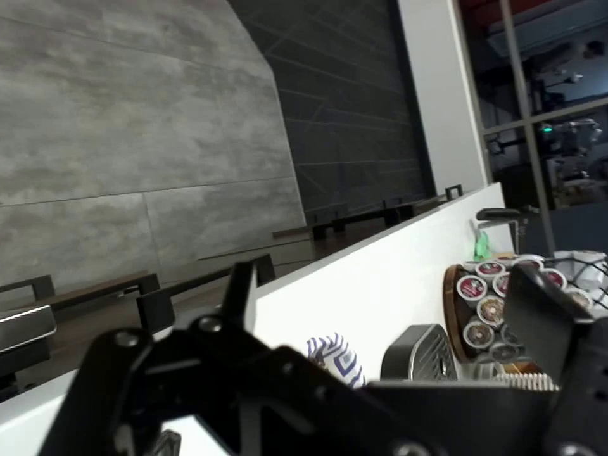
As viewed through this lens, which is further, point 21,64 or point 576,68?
point 576,68

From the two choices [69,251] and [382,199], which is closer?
[69,251]

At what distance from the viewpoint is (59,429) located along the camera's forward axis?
80 millimetres

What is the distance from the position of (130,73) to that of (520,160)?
137.79 inches

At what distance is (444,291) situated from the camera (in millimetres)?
863

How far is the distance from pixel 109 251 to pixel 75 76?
0.486 m

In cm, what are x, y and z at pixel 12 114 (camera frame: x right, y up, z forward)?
(-69.4, 26.9, 109.1)

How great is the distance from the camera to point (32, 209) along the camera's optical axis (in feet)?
3.607

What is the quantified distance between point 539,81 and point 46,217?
384.7 centimetres

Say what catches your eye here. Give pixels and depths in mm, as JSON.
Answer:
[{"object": "patterned bowl", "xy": [344, 360], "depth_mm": 439}]

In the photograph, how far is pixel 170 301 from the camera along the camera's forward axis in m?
0.455

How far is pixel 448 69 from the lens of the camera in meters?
3.650

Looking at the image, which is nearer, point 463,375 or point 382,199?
point 463,375

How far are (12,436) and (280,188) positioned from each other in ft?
6.044

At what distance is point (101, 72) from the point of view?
1.328 meters

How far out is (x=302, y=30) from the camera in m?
2.446

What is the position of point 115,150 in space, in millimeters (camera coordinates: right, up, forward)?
(-544, 224, 1329)

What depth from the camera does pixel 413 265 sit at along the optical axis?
0.753 m
